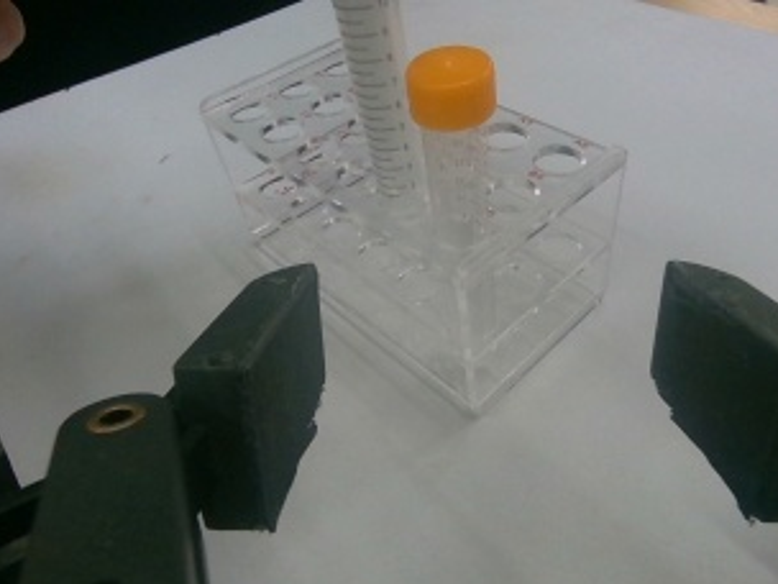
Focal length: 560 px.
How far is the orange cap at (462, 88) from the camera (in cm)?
12.9
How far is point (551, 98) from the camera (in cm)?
35.4
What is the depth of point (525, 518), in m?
0.179
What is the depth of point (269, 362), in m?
0.076
